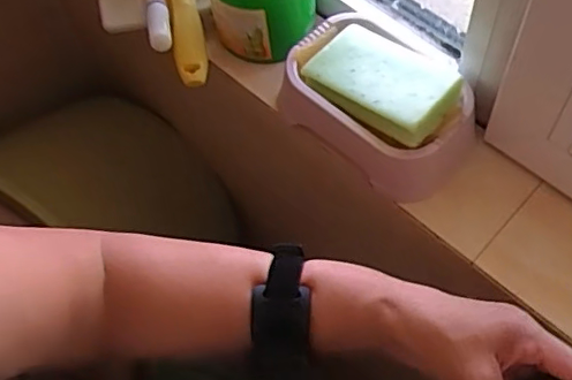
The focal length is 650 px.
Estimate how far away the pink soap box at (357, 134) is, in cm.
52.0
